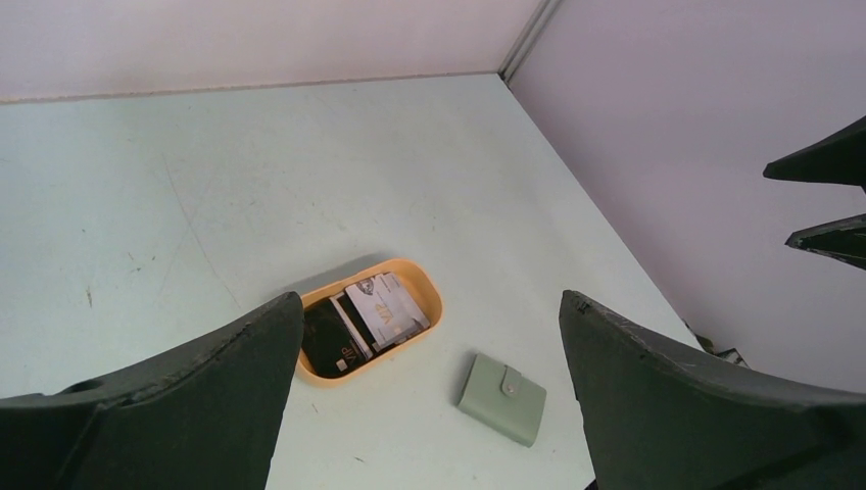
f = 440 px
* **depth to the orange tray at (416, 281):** 22.4 inches
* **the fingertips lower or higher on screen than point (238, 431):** higher
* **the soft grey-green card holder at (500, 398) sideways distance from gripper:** right 3.2 inches
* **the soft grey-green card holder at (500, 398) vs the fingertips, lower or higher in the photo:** lower
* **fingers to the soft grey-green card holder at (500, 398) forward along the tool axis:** 4.6 inches
